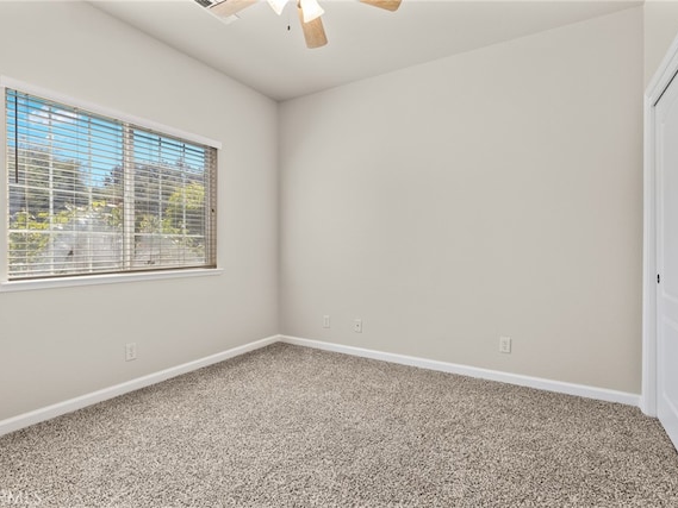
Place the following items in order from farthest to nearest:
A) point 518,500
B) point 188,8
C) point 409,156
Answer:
point 409,156, point 188,8, point 518,500

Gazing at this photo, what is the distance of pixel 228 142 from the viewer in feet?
11.7

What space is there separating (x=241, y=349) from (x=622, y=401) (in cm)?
305

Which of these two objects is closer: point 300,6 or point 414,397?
point 300,6

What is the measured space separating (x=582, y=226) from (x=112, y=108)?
10.9ft

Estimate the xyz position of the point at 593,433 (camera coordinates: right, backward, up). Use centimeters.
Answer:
(142, -215, -100)

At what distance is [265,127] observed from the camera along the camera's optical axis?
400 cm

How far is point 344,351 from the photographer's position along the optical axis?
3.75 meters

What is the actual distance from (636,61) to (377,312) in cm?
261

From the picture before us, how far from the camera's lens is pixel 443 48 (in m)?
3.01

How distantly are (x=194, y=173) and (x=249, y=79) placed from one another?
1.04m

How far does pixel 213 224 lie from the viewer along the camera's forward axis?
11.5 feet

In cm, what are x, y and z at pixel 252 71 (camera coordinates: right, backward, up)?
(-77, -344, 162)

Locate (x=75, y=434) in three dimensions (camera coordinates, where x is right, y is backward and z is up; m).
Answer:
(-1.45, -2.14, -1.00)

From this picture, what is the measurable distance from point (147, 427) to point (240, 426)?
529 mm

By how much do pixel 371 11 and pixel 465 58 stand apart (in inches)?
37.2

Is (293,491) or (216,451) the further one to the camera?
(216,451)

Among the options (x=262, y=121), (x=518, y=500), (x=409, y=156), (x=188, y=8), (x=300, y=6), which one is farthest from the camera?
(x=262, y=121)

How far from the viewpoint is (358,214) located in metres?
3.63

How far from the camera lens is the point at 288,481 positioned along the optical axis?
1732 millimetres

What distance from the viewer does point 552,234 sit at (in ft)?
9.08

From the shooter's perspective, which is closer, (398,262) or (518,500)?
(518,500)

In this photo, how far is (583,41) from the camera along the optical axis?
263 centimetres
